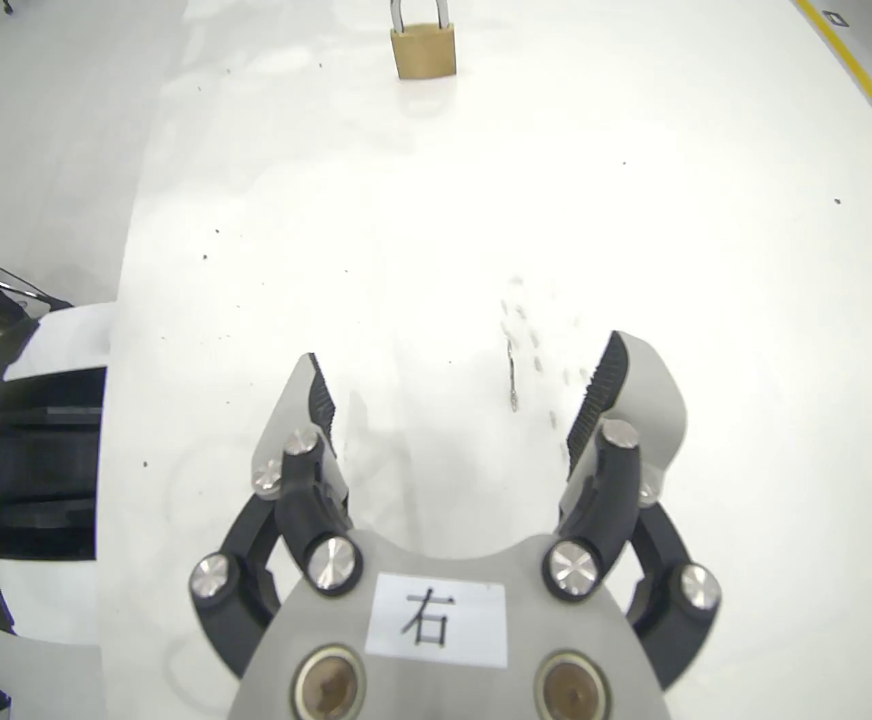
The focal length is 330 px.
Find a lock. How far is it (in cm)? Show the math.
Position in the image: (424, 52)
Endpoints: (391, 41), (454, 37)
Apparent size = √((454 − 391)² + (41 − 37)²) = 63 px
Physical size ≈ 4.4 cm
Depth = focal length × physical size ÷ apparent size = 330 × 4.4 ÷ 63 = 23.0 cm
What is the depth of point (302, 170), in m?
0.227
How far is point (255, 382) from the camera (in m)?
0.188
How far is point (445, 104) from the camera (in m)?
0.229
